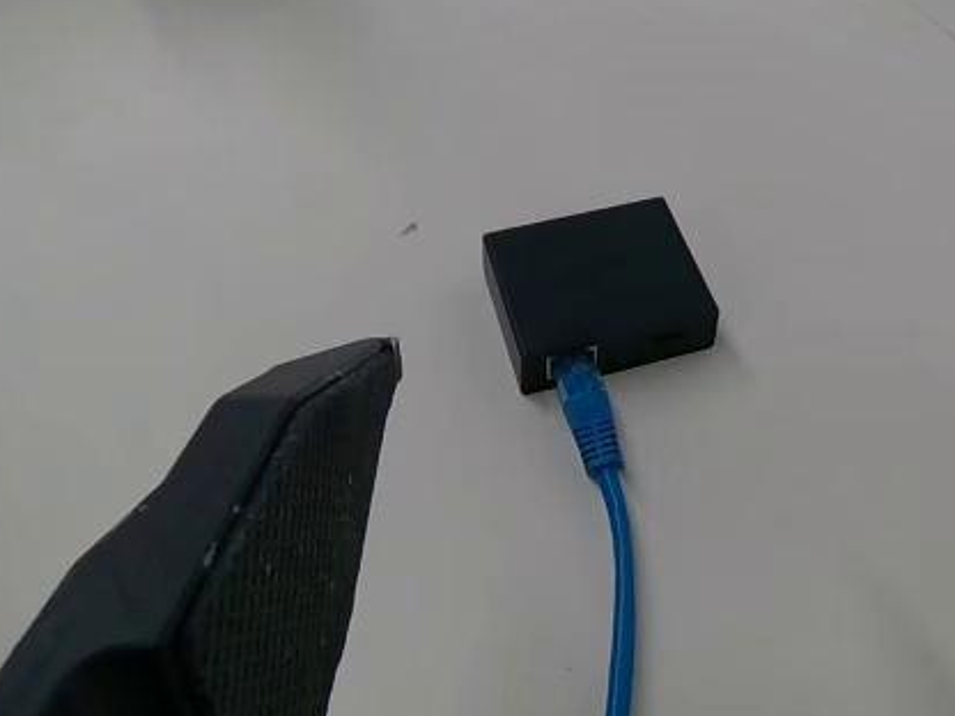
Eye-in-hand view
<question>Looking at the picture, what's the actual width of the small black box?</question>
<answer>5.5 centimetres</answer>
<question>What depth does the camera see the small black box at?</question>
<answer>24.0 centimetres</answer>
